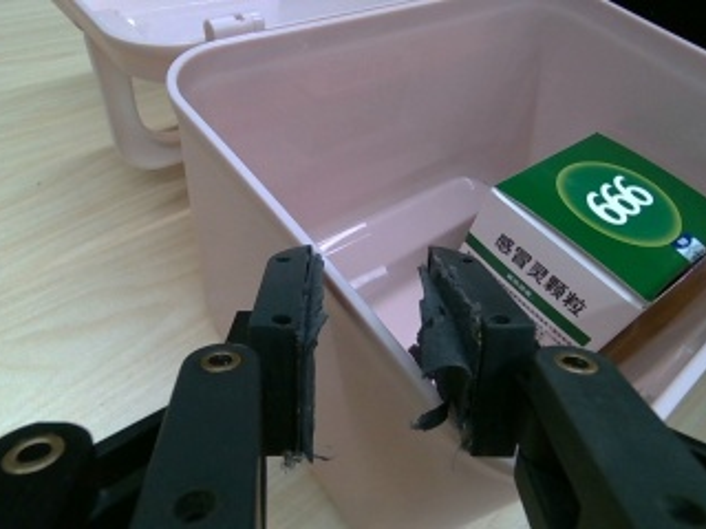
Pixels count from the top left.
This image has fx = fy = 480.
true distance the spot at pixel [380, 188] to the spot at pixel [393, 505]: 184 mm
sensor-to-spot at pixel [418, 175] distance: 292 mm
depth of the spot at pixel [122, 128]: 240 mm
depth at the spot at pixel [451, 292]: 89 mm
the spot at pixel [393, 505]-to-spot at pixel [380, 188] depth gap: 149 mm
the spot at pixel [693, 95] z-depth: 221 mm
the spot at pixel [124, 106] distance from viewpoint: 233 mm
